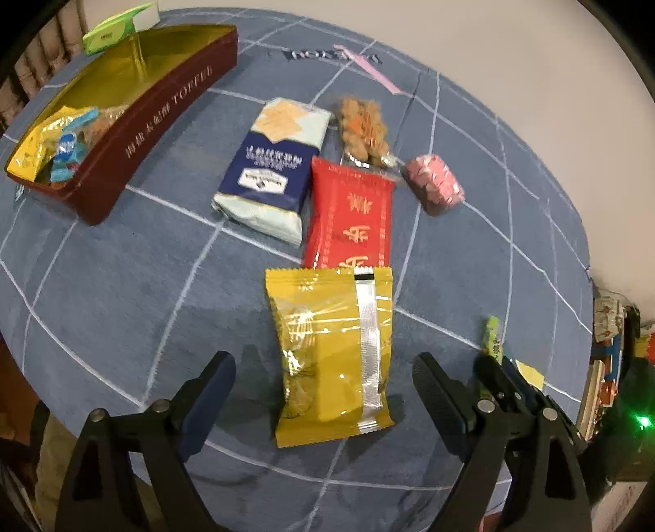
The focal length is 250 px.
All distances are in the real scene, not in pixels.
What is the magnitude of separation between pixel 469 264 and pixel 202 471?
25.2cm

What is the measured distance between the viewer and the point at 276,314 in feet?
0.413

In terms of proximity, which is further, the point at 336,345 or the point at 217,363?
the point at 336,345

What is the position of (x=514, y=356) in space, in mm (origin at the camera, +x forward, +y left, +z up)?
(183, -186, -72)

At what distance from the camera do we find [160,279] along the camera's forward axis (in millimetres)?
131

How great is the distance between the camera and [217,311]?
13.6 cm

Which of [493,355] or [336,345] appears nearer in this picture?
[336,345]

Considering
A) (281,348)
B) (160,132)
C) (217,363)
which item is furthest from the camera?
(160,132)

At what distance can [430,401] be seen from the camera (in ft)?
0.290

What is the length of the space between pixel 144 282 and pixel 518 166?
0.466 meters

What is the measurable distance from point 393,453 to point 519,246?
0.809 ft

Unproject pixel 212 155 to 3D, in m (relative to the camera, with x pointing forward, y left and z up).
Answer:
(0.157, 0.081, 0.093)

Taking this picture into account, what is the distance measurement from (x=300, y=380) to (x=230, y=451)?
67mm

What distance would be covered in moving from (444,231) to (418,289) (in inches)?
2.40

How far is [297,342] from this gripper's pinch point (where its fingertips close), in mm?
15

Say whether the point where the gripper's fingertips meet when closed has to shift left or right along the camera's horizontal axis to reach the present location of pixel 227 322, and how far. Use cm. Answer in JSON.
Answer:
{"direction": "left", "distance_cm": 5.4}

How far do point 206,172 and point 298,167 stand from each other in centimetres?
6.7

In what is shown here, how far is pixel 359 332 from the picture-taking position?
0.132 metres

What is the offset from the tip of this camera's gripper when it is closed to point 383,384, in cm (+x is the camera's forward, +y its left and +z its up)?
(0.3, -3.5, -2.4)

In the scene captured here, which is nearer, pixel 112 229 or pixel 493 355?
pixel 112 229

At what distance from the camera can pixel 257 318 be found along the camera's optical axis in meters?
0.141

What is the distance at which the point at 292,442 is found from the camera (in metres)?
0.118

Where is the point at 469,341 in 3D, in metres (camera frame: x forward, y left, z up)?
(0.172, -0.117, -0.047)

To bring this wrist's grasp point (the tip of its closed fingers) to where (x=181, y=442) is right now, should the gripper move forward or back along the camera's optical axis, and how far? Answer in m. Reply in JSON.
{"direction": "back", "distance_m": 0.075}

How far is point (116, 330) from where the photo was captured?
0.116 meters

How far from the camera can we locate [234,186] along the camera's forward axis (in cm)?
13.8

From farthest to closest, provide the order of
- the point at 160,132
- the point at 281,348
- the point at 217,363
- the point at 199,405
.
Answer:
the point at 160,132, the point at 281,348, the point at 217,363, the point at 199,405
